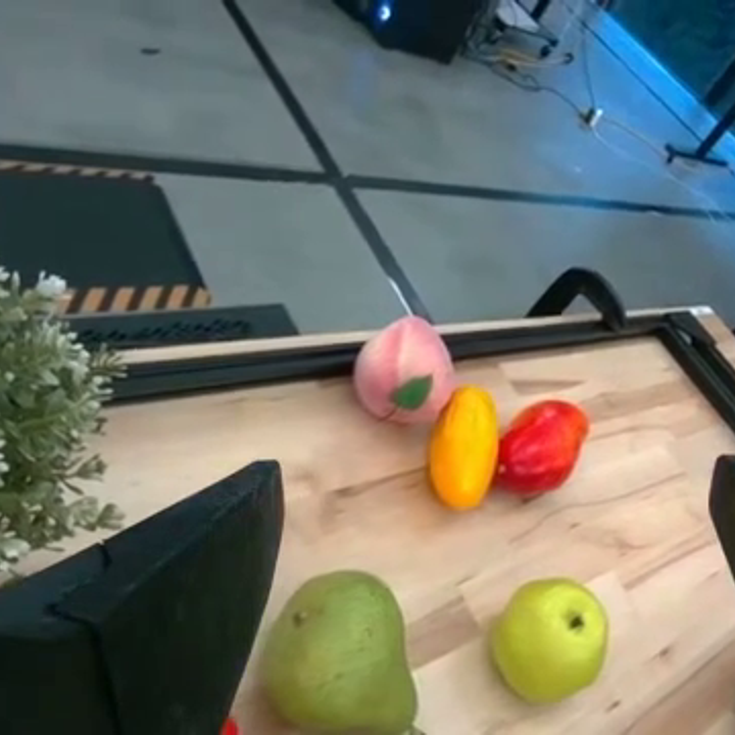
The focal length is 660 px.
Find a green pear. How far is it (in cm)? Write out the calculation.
Position in the image: (337, 676)
Edge pixels: (264, 653), (405, 653)
Apparent span = 405 - 264 = 141 px
Physical span ~ 7.4 cm
Distance = focal length * physical span / apparent span = 660 * 7.4 / 141 = 34.6 cm
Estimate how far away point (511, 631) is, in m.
0.420
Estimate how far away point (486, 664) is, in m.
0.441
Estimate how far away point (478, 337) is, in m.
0.655
